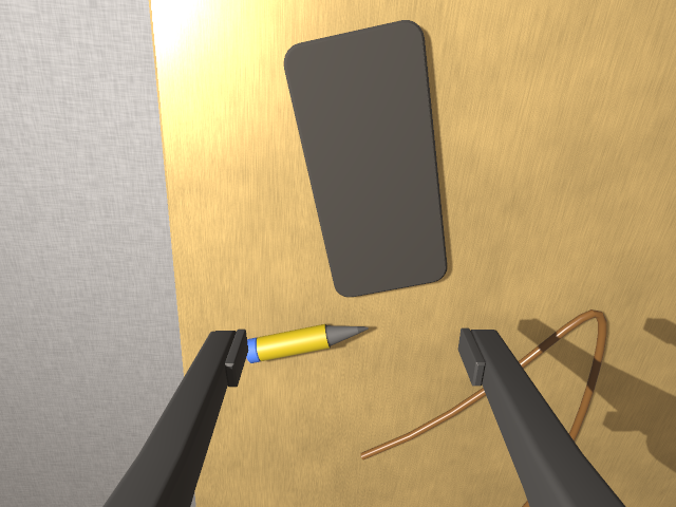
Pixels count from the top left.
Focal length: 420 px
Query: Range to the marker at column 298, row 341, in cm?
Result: approximately 29.6 cm
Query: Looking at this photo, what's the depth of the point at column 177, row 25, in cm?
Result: approximately 22.8 cm
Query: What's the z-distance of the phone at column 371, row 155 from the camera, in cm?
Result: approximately 25.1 cm
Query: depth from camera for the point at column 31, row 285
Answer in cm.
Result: approximately 112.2 cm
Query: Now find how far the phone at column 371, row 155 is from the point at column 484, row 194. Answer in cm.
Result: approximately 8.0 cm
